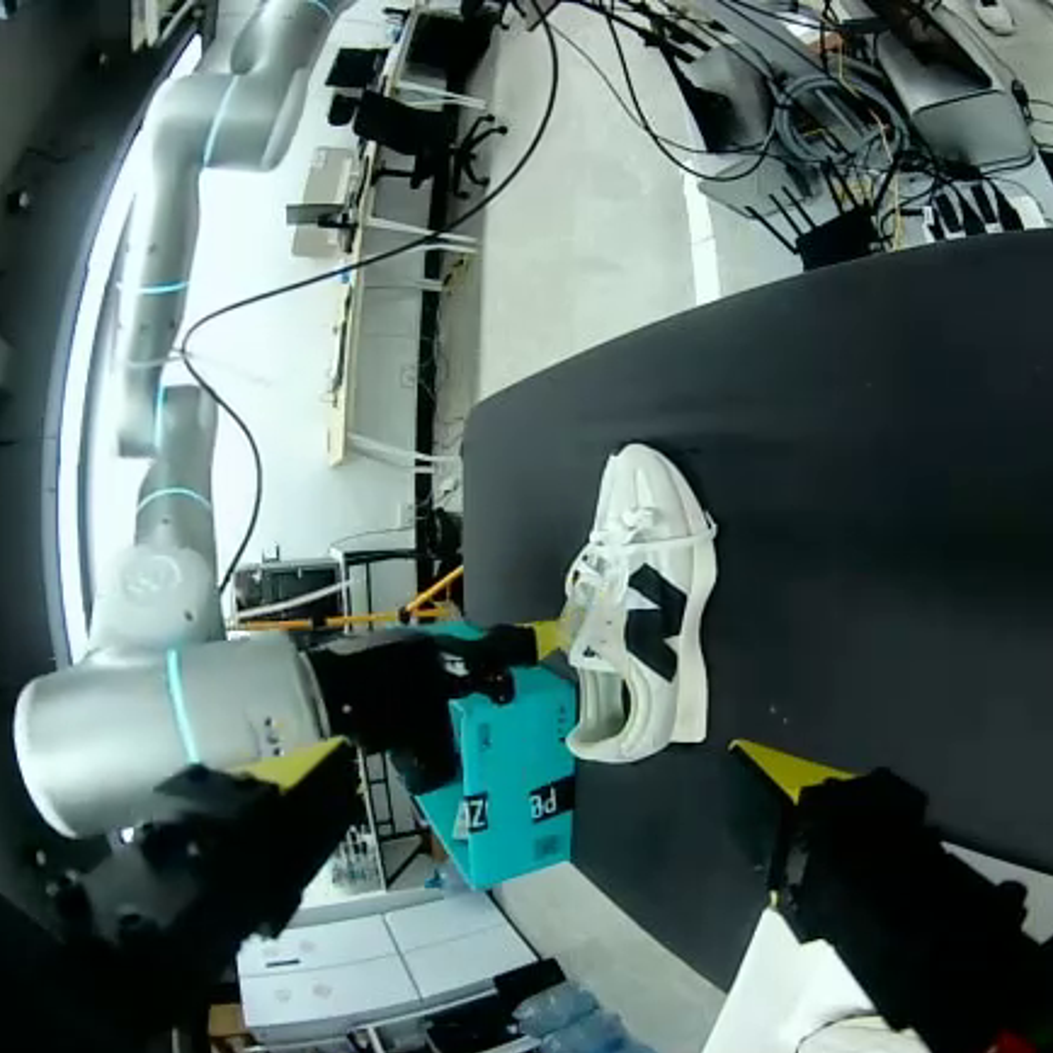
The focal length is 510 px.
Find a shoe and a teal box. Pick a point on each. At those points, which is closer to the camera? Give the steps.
Shoe: pixel (644, 571), depth ≈ 42.3 cm
Teal box: pixel (503, 818), depth ≈ 60.3 cm
Comparison: 42.3 < 60.3
Answer: shoe
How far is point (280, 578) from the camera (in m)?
2.684
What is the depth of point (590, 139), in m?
1.637
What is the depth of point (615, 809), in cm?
57.2
